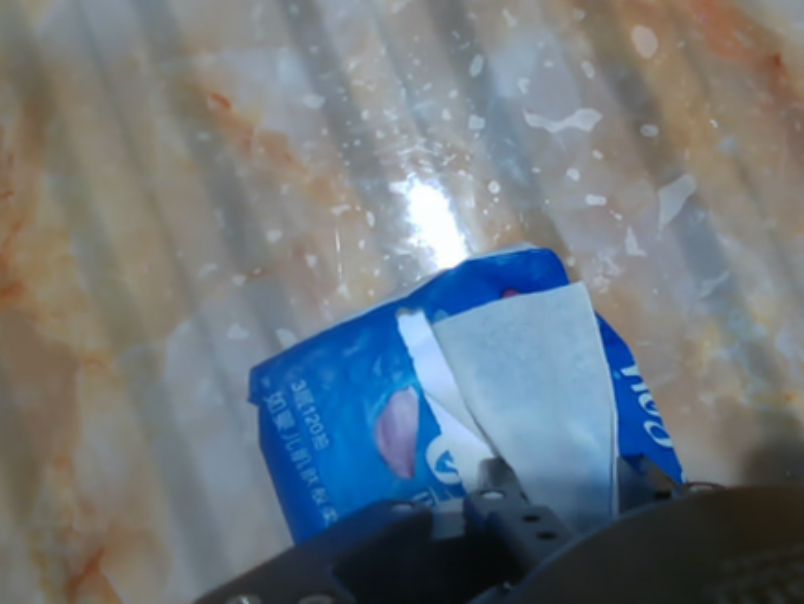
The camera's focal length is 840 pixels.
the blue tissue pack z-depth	0.21 m
